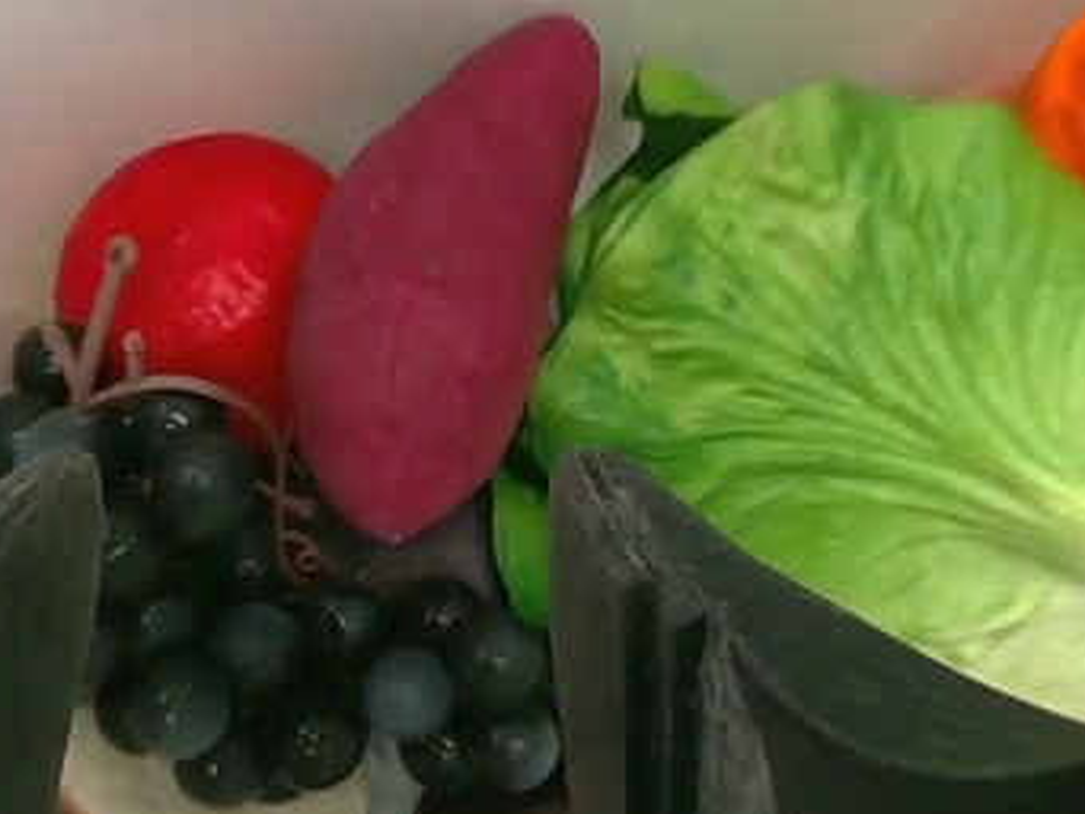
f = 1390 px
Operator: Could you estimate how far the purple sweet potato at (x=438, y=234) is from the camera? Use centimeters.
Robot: 24.2cm
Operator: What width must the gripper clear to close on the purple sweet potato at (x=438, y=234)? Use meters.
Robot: 0.045m
